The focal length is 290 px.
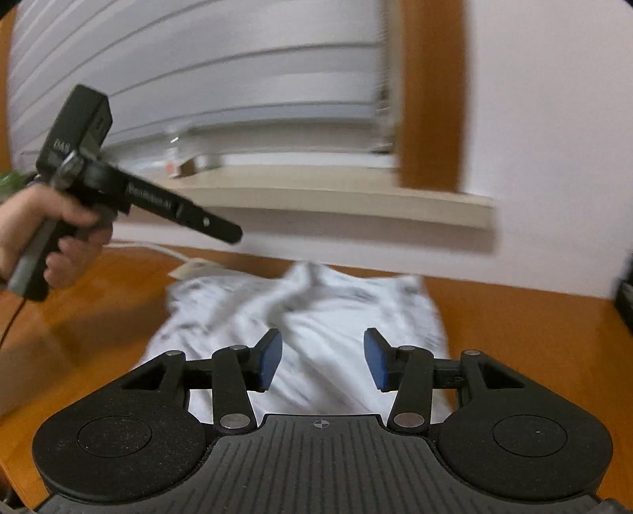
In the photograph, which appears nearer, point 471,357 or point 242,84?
point 471,357

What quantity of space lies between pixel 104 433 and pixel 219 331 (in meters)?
0.219

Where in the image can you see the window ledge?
(336, 198)

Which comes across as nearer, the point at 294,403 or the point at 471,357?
the point at 471,357

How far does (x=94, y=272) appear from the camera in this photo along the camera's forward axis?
387mm

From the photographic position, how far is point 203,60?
34.8cm

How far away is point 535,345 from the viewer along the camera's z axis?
9.96 inches

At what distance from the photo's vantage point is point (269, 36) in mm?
322

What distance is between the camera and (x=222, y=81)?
1.186 feet

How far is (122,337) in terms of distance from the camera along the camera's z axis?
0.267m

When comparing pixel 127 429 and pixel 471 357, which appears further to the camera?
pixel 471 357

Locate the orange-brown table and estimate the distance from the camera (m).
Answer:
(514, 340), 0.263 m

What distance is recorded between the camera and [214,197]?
33.1 centimetres

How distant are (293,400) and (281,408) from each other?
0.011 metres

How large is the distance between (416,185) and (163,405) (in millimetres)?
297

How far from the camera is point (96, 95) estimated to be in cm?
16.1

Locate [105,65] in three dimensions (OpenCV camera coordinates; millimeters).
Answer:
(-430, -391, 364)

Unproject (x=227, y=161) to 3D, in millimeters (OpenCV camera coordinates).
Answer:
(-155, -166, 447)

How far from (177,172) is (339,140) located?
24.6 centimetres
